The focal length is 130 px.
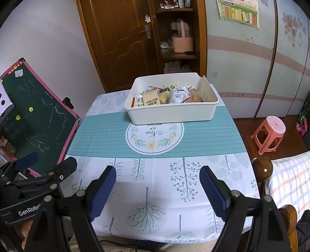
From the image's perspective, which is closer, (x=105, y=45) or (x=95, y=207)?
(x=95, y=207)

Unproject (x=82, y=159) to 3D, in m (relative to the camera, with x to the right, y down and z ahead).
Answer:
(-0.263, 0.120, 0.395)

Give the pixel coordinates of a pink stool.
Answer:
(269, 134)

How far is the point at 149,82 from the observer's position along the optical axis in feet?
1.909

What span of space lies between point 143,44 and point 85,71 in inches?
30.92

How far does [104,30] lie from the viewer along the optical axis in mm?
1159

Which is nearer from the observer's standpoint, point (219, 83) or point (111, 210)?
point (111, 210)

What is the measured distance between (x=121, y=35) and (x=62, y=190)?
162.8 centimetres

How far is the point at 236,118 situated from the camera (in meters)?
1.281

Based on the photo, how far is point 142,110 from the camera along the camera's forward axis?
0.406m

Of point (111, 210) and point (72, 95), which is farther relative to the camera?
point (72, 95)

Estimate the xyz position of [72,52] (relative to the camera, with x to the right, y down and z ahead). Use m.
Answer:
(-0.916, -0.835, 1.018)

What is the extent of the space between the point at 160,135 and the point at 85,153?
0.287 meters

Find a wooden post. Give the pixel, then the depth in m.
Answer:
(263, 169), 0.345 m

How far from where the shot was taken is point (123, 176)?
1.095 ft

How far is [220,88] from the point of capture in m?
1.037

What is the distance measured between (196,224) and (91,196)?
26.8cm

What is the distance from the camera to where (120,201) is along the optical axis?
11.13 inches

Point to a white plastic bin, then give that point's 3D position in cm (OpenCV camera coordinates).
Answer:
(173, 113), at (6.3, -4.2, 41.2)

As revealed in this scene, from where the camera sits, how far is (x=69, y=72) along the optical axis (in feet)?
3.366
